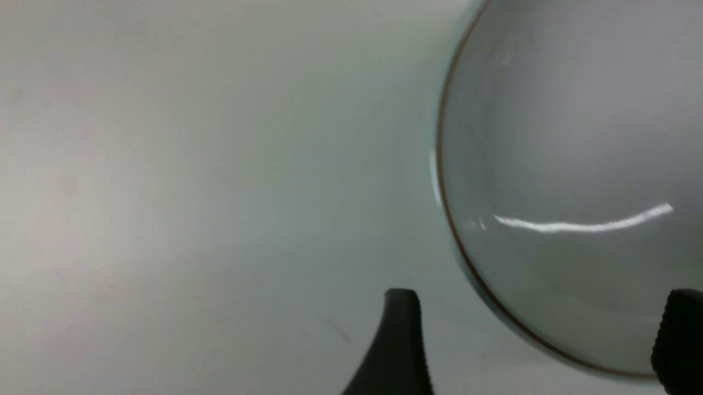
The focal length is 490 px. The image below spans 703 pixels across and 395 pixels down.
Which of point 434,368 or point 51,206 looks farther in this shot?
point 51,206

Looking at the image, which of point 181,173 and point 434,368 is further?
point 181,173

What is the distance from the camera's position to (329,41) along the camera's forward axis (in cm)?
18.3

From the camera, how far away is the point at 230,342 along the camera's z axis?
195 mm

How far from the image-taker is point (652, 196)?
188 millimetres

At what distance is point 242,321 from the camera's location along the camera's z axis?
0.636 feet

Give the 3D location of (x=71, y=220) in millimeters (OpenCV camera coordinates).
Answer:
(-108, 7, 191)

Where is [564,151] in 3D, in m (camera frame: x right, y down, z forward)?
(0.079, -0.020, 0.186)

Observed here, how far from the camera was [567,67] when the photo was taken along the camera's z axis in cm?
18.3

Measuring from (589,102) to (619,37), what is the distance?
2.6 centimetres

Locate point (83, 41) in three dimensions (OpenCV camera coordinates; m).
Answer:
(-0.100, -0.060, 0.184)

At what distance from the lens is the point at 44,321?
194 millimetres

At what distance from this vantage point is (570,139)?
186 mm

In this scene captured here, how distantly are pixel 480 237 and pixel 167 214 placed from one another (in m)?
0.120

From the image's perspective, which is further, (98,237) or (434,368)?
(98,237)

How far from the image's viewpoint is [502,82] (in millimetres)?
184

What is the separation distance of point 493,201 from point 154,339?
0.142 meters

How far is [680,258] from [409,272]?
10.3 centimetres

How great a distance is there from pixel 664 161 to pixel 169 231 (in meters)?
0.188

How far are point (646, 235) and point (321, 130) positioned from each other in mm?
129

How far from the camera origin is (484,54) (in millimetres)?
183
